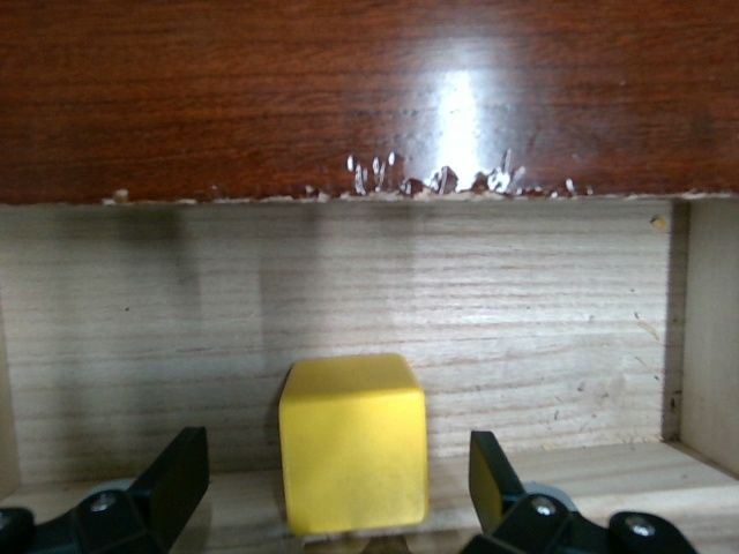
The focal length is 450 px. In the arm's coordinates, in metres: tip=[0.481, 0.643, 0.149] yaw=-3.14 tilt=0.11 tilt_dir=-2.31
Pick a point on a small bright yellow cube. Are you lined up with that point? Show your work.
Small bright yellow cube: at (352, 410)
Going straight down, the gripper lands at: (343, 441)
Error right in the image ≈ 0.003 m
Error up in the image ≈ 0.016 m
Image right, in the arm's axes = (cos(yaw), sin(yaw)) = (cos(-3.14), sin(-3.14)) = (-1.000, -0.002)
Image up, in the arm's axes = (-sin(yaw), cos(yaw)) = (0.002, -1.000)
Move = error right × image right + error up × image up = 0.003 × (-1.000, -0.002) + 0.016 × (0.002, -1.000) = (-0.003, -0.016) m
Goal = tip + move = (0.481, 0.643) + (-0.003, -0.016) = (0.478, 0.627) m
Length of the move = √((-0.003)² + (-0.016)²) = 0.016 m
Lined up (within 0.02 m)? 0.016 < 0.02, so yes
